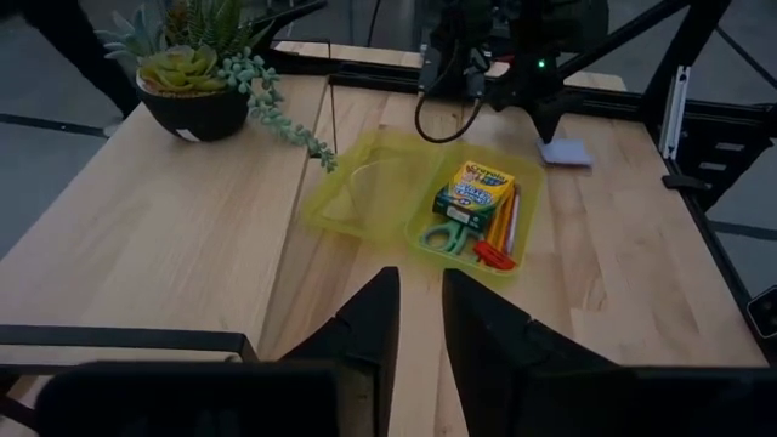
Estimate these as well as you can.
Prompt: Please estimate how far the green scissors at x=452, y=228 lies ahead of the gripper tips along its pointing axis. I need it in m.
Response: 0.37 m

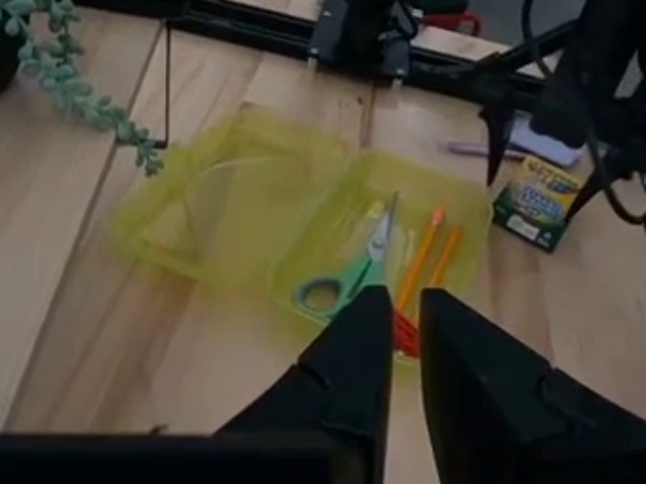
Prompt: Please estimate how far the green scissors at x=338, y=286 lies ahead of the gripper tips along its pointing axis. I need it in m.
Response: 0.36 m

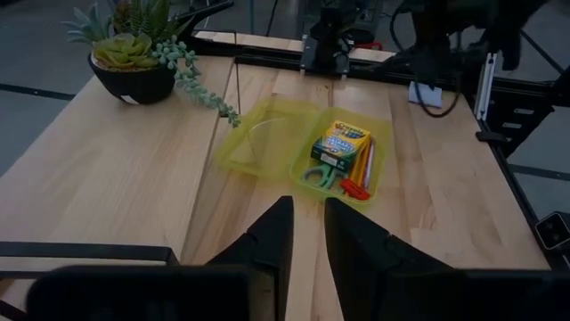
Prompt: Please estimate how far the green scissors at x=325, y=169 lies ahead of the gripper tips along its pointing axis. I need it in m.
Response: 0.37 m

